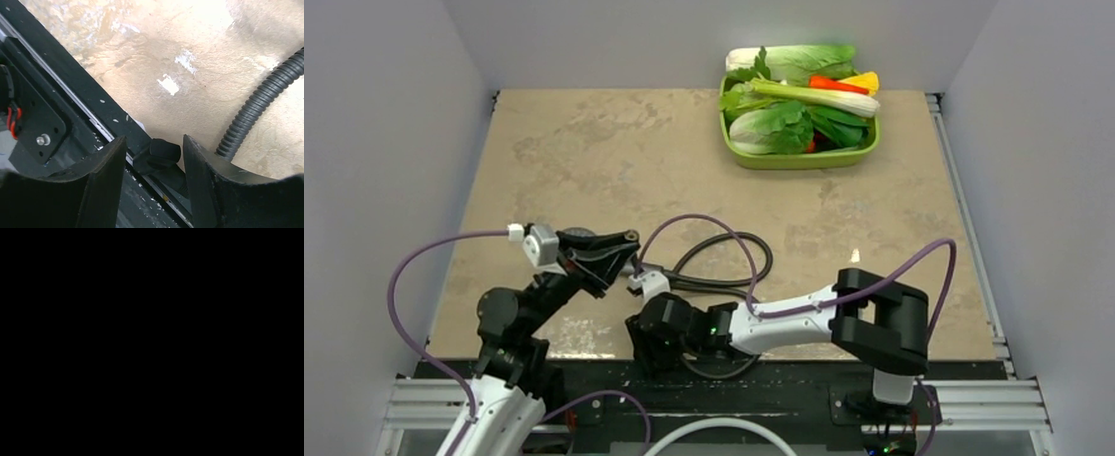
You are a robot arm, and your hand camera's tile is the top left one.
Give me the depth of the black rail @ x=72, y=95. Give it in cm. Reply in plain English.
The black rail @ x=72, y=95 appears at a camera distance of 20.2 centimetres.

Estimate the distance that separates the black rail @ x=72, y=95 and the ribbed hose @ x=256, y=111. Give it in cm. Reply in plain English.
Going straight from the black rail @ x=72, y=95 to the ribbed hose @ x=256, y=111 covers 17.8 centimetres.

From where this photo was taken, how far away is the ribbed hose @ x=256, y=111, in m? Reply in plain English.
The estimated depth of the ribbed hose @ x=256, y=111 from the camera is 0.127 metres.

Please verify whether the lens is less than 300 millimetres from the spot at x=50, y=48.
Yes.

